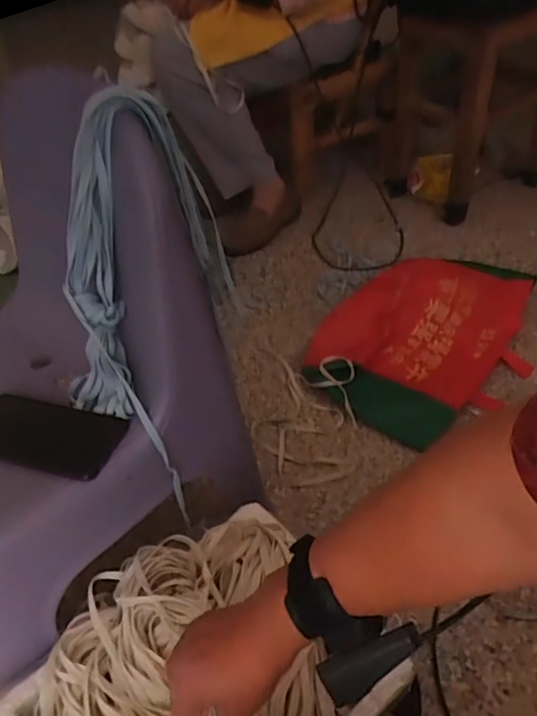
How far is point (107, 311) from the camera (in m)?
0.52
